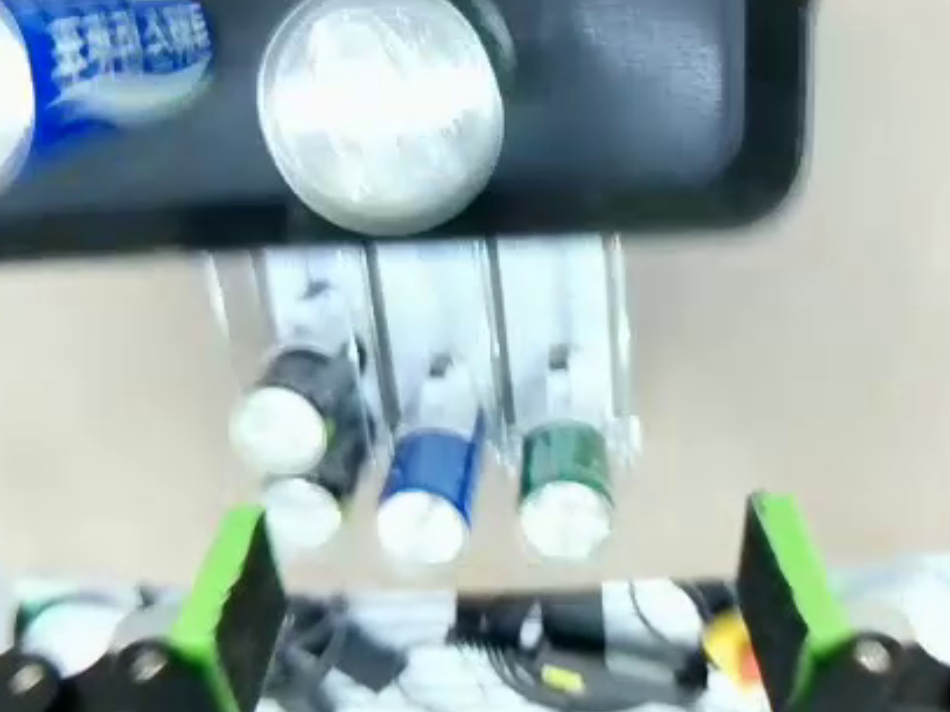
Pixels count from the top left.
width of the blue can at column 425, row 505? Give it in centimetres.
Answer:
about 4.5 cm
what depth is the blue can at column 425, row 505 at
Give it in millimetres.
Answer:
about 416 mm
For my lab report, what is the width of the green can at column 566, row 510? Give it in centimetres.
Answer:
about 4.6 cm
